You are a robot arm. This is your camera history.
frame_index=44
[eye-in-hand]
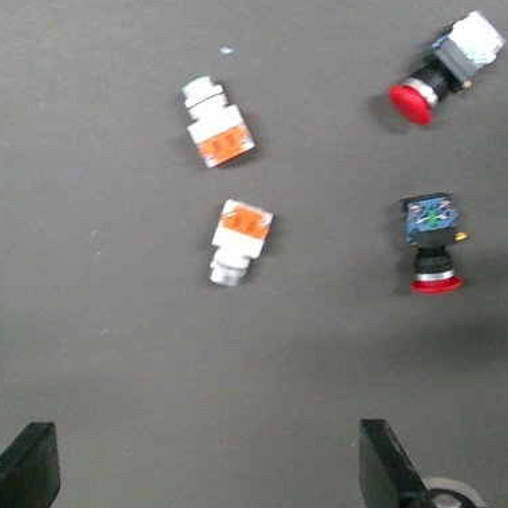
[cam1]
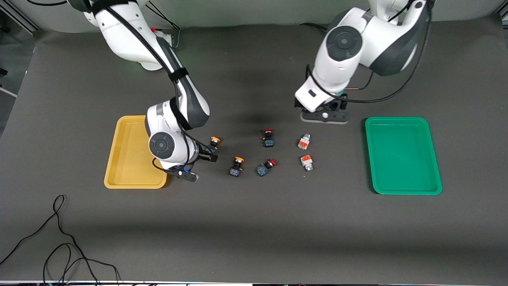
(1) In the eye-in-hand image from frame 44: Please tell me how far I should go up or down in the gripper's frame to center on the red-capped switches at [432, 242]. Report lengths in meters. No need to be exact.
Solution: 0.05 metres up
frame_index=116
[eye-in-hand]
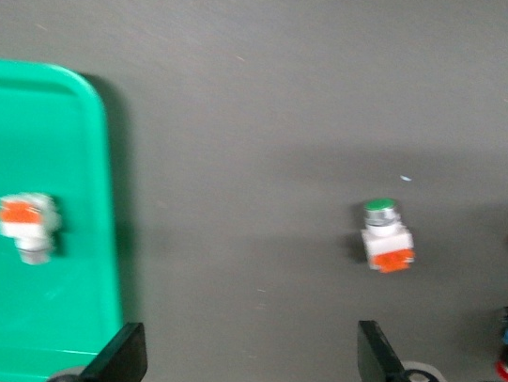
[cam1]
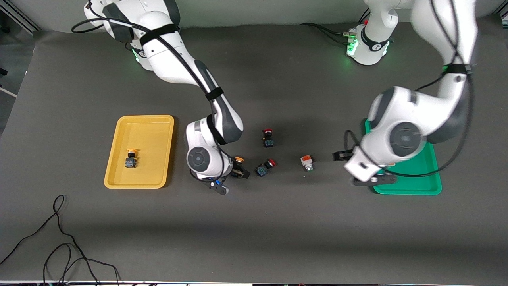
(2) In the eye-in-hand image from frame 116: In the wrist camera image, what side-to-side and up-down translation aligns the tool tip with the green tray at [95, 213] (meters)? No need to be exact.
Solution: 0.15 metres to the left, then 0.04 metres up
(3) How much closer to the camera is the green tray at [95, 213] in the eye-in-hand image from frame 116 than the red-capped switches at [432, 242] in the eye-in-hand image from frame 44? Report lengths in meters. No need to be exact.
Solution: 0.07 metres
